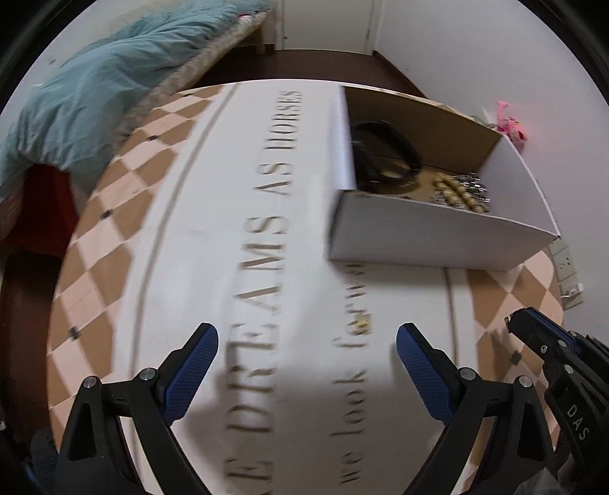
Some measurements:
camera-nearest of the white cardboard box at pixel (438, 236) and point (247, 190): the white cardboard box at pixel (438, 236)
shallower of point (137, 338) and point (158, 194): point (137, 338)
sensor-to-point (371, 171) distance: 164 mm
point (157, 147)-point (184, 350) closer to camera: point (184, 350)
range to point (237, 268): 152 mm
